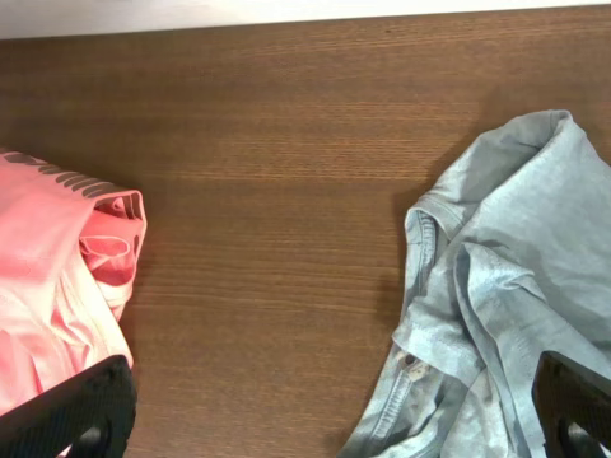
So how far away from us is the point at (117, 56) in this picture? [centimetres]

Maybe 39.3 cm.

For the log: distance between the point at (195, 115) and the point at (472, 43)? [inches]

It's about 9.5 in.

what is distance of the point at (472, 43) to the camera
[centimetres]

32.8 cm.

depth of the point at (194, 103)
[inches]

Close to 14.4 in.

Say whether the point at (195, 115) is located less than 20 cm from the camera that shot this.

no

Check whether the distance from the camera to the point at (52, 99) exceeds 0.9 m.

no

